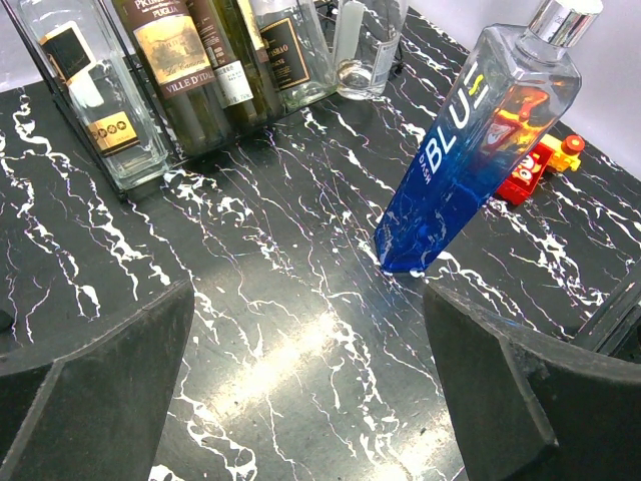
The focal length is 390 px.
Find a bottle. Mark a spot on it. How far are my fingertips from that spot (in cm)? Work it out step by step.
Where the fingertips would meet: pixel (308, 291), depth ≈ 14.9 cm
Bottle: pixel (517, 82), depth ≈ 24.7 cm
Ahead = object depth - fingertip depth = 24.7 - 14.9 = 9.8 cm
Right of the fingertips ≈ 13.2 cm
Down from the fingertips ≈ -12.1 cm
Total distance = sqrt(ahead^2 + right^2 + down^2) = sqrt(9.8^2 + 13.2^2 + (-12.1)^2) = 20.4 cm
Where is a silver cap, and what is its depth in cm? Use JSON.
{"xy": [562, 20], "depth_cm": 22.6}
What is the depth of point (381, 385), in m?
0.407
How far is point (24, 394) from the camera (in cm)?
6.0
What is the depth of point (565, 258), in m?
0.528
